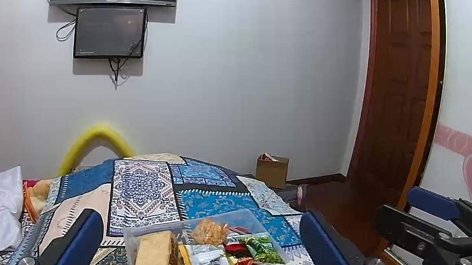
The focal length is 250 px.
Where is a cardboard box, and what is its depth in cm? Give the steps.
Location: (271, 169)
Edges: (255, 168), (287, 174)
Apparent size = √((287 − 255)² + (174 − 168)²) = 33 px
Actual size ≈ 20.7 cm
Depth = focal length × actual size / apparent size = 250 × 20.7 / 33 = 156.8 cm
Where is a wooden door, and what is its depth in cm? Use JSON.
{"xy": [397, 106], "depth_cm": 153.6}
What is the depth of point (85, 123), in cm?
137.3
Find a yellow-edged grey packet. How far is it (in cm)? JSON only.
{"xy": [206, 263], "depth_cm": 33.8}
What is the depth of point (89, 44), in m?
1.175
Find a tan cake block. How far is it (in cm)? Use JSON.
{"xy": [157, 250], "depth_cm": 35.5}
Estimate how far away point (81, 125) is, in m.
1.366
